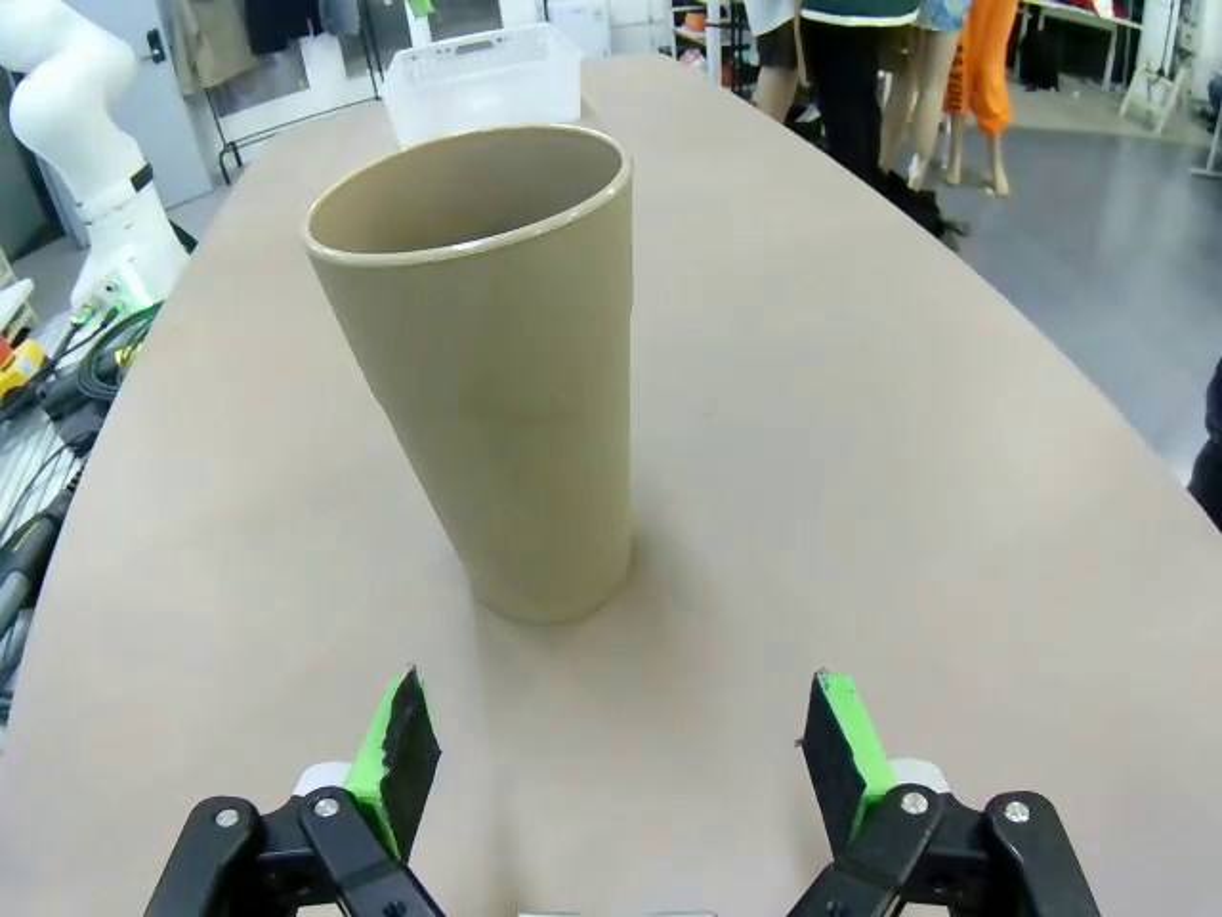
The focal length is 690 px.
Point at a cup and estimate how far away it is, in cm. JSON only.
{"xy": [501, 365], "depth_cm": 16.1}
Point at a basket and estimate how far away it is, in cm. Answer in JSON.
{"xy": [482, 79], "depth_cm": 58.4}
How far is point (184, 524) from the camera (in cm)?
31.0
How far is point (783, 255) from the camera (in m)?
0.432
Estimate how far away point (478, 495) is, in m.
0.199
